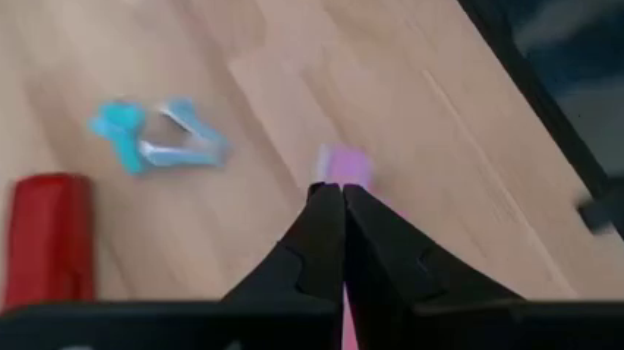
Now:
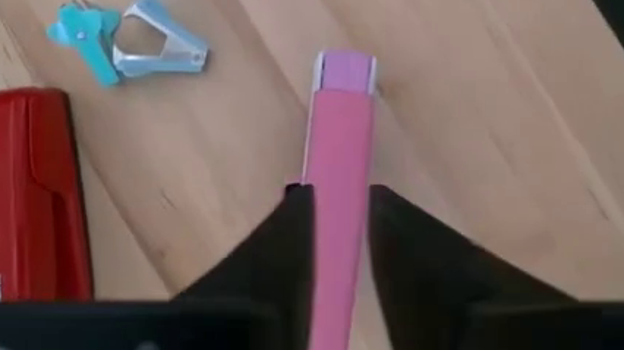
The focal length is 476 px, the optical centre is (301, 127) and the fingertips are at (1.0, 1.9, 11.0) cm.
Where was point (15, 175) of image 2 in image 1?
[46, 253]
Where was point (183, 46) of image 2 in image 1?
[204, 141]
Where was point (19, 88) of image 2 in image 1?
[54, 174]
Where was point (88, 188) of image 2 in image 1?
[102, 268]
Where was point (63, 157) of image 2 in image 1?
[82, 239]
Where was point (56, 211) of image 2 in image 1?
[75, 291]
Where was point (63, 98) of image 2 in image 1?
[90, 185]
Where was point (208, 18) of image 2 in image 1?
[224, 119]
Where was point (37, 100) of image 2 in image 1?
[69, 184]
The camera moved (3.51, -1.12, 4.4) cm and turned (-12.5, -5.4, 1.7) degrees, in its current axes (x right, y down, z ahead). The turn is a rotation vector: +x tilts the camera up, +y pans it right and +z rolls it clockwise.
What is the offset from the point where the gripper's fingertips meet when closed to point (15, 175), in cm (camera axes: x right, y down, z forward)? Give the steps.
In image 1: (46, 253)
Lens distortion: small
With the camera's turn undone = (46, 253) rotated by (12.5, 5.4, -1.7) degrees = (110, 150)
Disparity in x = 110 - 15 = 95 px
Pixels from centre = 110 - 301 = -191 px
Depth = (focal length * move right - pixels from centre * move ahead) / disparity = (476 * 3.51 - (-191) * 4.4) / 95 = (1670.76 - (-840.4)) / 95 = 2511.16 / 95 = 26.4 cm
Right of the camera = (x - centre x) * depth / focal length = (15 - 301) * 26.4 / 476 = -15.9 cm
Down from the camera = (y - centre y) * depth / focal length = (175 - 127) * 26.4 / 476 = 2.7 cm
Offset = (right, down, depth) - fingertips = (-15.9, 2.7, 26.4) - (1.0, 1.9, 11.0) = (-16.9, 0.8, 15.4) cm
If I closed now, would that point be between the fingertips? no
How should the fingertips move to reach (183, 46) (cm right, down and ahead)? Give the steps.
In image 1: (204, 141)
Lens distortion: small
With the camera's turn undone = (204, 141) rotated by (12.5, 5.4, -1.7) degrees = (248, 39)
Disparity in x = 248 - 183 = 65 px
Pixels from centre = 248 - 301 = -53 px
Depth = (focal length * move right - pixels from centre * move ahead) / disparity = (476 * 3.51 - (-53) * 4.4) / 65 = (1670.76 - (-233.2)) / 65 = 1903.96 / 65 = 29.3 cm
Right of the camera = (x - centre x) * depth / focal length = (183 - 301) * 29.3 / 476 = -7.3 cm
Down from the camera = (y - centre y) * depth / focal length = (46 - 127) * 29.3 / 476 = -5.0 cm
Offset = (right, down, depth) - fingertips = (-7.3, -5.0, 29.3) - (1.0, 1.9, 11.0) = (-8.3, -6.9, 18.3) cm
If I closed now, would that point be between the fingertips? no
